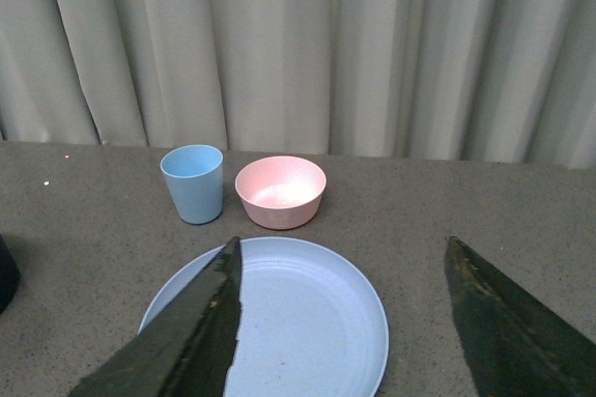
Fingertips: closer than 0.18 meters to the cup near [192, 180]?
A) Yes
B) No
B)
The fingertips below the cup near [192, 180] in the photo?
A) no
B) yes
B)
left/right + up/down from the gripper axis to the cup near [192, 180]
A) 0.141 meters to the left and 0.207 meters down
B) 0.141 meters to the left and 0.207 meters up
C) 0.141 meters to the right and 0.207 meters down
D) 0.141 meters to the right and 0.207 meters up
A)
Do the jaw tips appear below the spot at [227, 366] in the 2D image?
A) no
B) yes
A)
